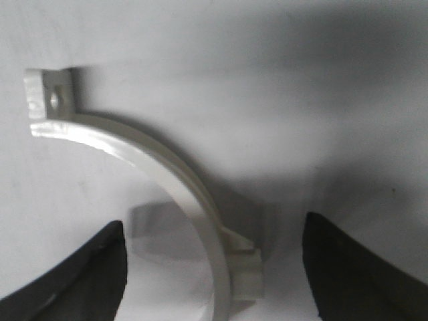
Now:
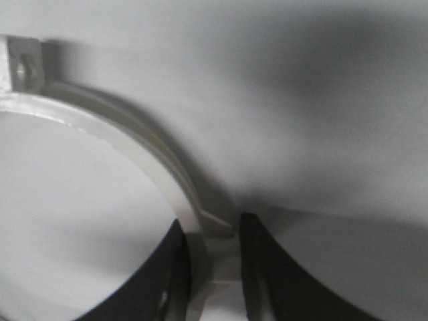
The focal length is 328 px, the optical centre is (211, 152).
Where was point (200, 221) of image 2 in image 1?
on the gripper
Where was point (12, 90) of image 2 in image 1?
moved
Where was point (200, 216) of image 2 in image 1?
on the gripper
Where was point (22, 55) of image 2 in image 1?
moved
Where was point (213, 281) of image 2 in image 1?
moved
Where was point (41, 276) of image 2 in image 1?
out of view
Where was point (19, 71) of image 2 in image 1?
moved
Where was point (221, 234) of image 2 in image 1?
moved
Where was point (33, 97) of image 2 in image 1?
moved
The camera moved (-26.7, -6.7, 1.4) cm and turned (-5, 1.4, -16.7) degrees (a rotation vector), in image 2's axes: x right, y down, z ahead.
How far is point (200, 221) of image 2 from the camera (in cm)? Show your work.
Match in image 1: it moves with the camera, so can't triangulate
Depth ≈ 10.5 cm
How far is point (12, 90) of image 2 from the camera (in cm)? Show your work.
Match in image 1: it moved, so can't triangulate
Depth ≈ 9.3 cm
